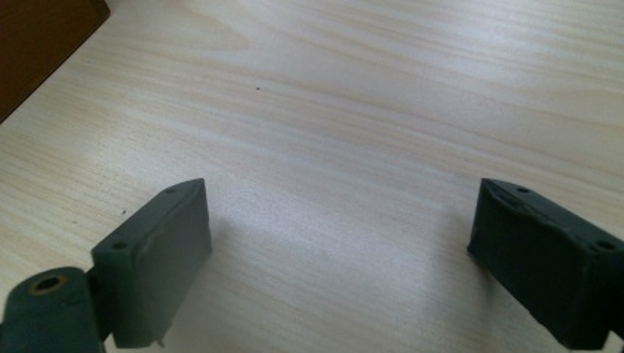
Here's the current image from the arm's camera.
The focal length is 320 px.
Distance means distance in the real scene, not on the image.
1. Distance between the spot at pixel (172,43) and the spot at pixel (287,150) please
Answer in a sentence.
A string stretched from the spot at pixel (172,43) to the spot at pixel (287,150) would measure 7.8cm.
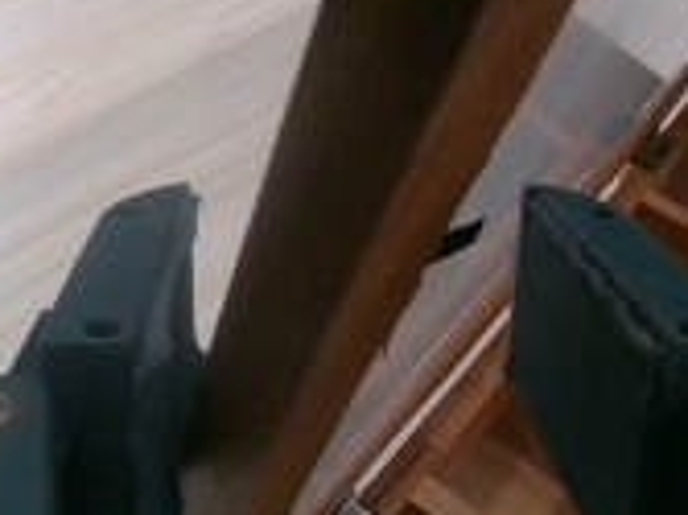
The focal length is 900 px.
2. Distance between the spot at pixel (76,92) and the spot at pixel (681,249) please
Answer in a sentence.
A string stretched from the spot at pixel (76,92) to the spot at pixel (681,249) would measure 21.4cm.
